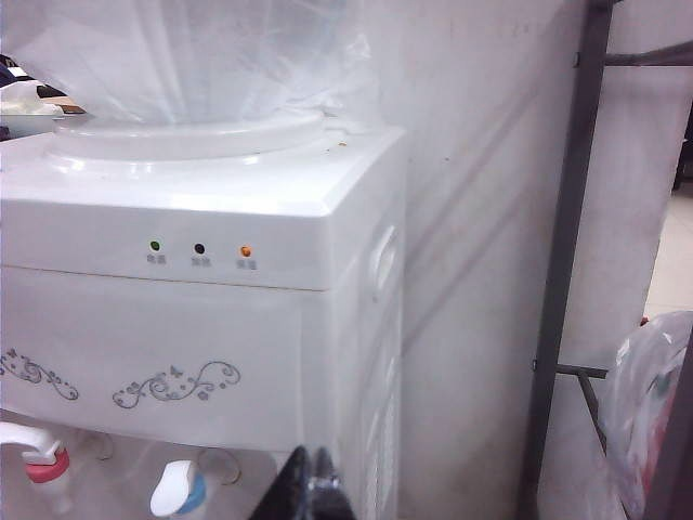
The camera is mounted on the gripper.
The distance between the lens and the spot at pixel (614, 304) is 50 cm.
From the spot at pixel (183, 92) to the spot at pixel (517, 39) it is 30 cm.
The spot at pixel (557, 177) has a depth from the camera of 47 cm.
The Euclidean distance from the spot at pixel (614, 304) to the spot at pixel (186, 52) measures 45 cm.
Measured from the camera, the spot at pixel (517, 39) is 44 cm away.
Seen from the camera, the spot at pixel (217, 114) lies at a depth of 33 cm.
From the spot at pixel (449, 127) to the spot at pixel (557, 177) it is 11 cm.
